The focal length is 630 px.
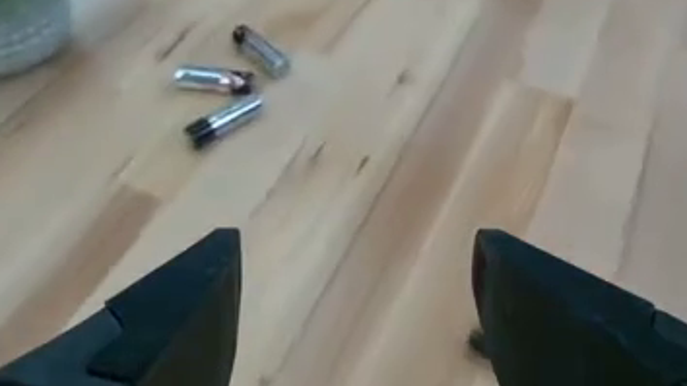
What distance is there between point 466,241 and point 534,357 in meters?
0.244

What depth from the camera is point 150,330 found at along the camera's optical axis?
7.0 cm

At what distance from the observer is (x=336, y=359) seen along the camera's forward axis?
0.940 feet

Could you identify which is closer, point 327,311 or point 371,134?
point 327,311

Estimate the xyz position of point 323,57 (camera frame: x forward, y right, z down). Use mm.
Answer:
(419, -14, -91)

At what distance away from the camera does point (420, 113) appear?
1.266 ft

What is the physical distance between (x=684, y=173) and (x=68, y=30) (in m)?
0.393

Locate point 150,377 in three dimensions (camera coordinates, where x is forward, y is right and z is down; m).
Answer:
(0.064, -0.020, 0.019)

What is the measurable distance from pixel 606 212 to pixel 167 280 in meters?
0.304

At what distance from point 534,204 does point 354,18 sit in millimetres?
191

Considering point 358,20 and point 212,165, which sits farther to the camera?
point 358,20

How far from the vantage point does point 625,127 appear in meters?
0.381

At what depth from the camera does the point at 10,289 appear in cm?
30.4

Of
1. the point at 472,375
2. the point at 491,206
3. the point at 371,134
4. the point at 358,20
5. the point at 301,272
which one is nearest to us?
the point at 472,375

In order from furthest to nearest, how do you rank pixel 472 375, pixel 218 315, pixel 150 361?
pixel 472 375
pixel 218 315
pixel 150 361

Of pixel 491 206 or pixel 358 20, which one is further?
pixel 358 20

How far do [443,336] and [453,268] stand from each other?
0.123 ft

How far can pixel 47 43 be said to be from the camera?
0.393m

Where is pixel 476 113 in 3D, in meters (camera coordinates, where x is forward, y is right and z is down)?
(0.387, 0.080, -0.049)

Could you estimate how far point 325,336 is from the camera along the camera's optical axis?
0.294 meters

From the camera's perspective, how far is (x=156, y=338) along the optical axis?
6.8cm

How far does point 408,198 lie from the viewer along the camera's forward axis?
34.5 cm

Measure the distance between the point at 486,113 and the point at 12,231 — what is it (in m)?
0.279
